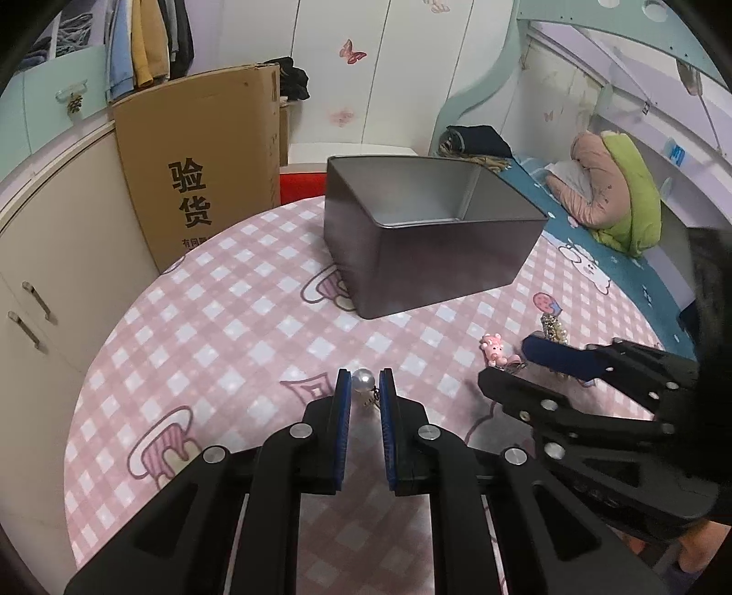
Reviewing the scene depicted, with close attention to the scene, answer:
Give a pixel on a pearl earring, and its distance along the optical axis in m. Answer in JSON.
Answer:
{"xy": [364, 380], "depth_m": 0.141}

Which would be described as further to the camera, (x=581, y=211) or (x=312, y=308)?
(x=581, y=211)

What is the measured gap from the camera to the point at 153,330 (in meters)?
0.147

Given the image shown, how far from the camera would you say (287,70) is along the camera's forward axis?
0.754 meters

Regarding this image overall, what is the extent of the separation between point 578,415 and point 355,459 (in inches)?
4.07

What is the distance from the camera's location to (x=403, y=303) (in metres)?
0.178

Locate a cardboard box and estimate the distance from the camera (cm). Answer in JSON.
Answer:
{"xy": [197, 160], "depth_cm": 57.1}

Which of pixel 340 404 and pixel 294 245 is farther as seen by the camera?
pixel 294 245

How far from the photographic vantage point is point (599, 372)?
4.67 inches

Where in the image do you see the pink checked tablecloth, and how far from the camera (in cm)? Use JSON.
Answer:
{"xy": [220, 330], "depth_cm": 15.7}

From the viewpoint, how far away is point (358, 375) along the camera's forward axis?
0.143 metres

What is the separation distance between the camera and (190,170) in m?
0.585

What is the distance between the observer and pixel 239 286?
7.12 inches

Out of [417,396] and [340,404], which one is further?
[417,396]

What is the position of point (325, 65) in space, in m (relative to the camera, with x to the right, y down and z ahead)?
(-0.194, -1.117, 0.945)

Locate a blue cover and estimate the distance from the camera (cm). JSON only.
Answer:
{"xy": [595, 238], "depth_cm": 101.7}

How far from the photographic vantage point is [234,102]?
0.480 meters

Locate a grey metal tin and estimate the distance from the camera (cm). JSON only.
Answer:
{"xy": [426, 270], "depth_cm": 16.0}

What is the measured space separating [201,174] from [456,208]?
0.687 metres

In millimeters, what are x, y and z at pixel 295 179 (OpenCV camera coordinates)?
(-292, -515, 1038)

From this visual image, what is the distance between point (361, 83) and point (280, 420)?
4.776ft

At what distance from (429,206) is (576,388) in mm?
200
